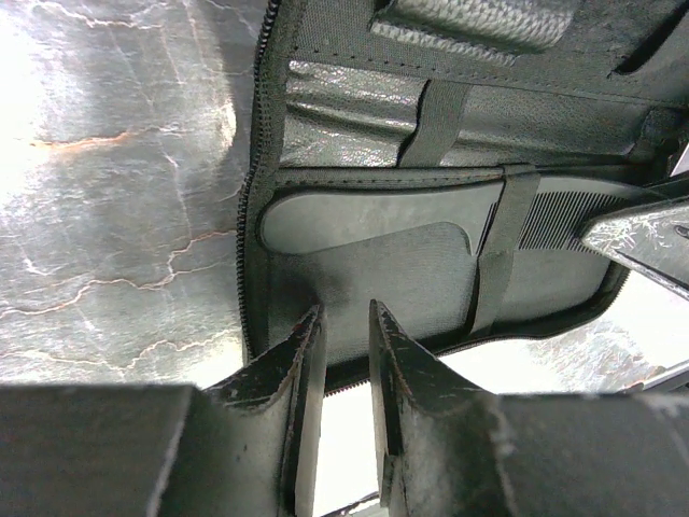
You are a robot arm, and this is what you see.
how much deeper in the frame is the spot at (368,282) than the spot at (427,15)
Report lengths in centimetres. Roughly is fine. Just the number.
5
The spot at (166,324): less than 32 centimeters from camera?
Yes
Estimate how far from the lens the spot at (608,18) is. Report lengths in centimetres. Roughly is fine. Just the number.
14
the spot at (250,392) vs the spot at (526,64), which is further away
spot at (526,64)
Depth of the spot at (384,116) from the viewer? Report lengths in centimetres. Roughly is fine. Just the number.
13
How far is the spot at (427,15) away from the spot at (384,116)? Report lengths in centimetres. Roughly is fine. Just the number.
3
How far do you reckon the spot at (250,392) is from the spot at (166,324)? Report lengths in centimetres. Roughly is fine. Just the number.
7
